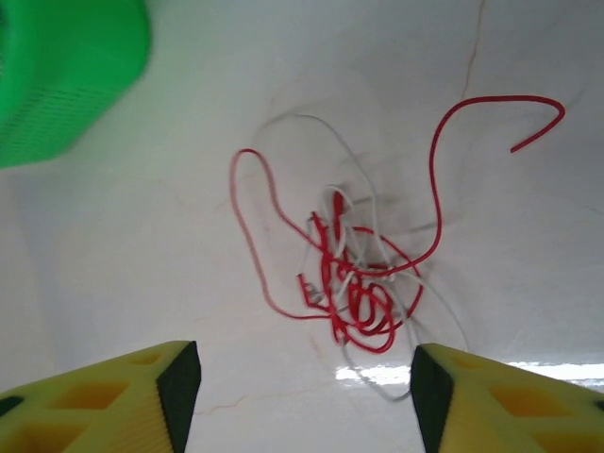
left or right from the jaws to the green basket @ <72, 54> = Left.
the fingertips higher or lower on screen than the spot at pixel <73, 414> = Higher.
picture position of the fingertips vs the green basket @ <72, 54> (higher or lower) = Lower.
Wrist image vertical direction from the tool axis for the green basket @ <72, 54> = Up.
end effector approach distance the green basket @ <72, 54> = 0.163 m.
